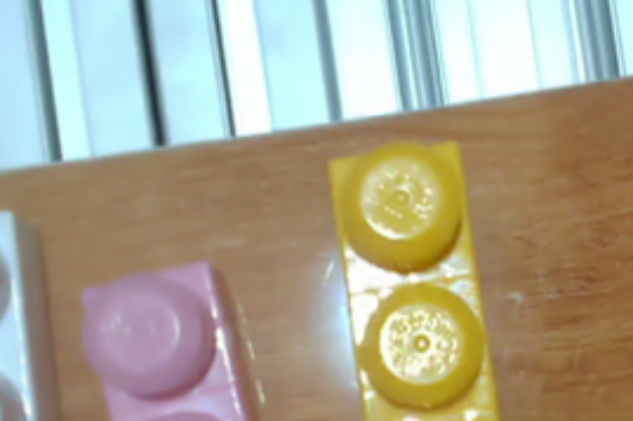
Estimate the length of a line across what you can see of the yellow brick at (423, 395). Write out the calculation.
Physical size ≈ 3.0 cm
Endpoints: (363, 404), (494, 385)
Apparent size = √((494 - 363)² + (404 - 385)²) = 132 px
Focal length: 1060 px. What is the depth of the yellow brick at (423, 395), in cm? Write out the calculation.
Depth = focal length × physical size / apparent size = 1060 × 3.0 / 132 = 24.1 cm
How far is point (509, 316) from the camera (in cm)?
26.3
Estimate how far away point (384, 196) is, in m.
0.23
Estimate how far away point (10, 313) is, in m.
0.25
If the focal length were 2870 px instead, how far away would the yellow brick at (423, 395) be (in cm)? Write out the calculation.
Depth = focal length × physical size / apparent size = 2870 × 3.0 / 132 = 65.2 cm
